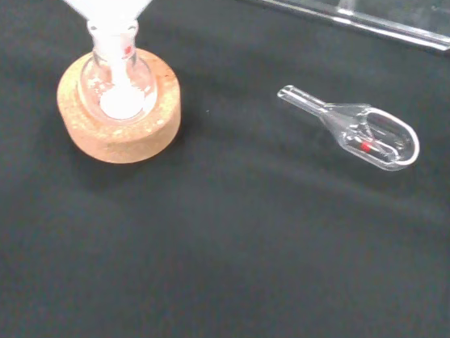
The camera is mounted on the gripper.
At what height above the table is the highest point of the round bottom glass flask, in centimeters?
Roughly 9.6 cm
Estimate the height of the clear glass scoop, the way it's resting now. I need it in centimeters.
Roughly 2.5 cm
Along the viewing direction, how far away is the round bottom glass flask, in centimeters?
Roughly 31.2 cm
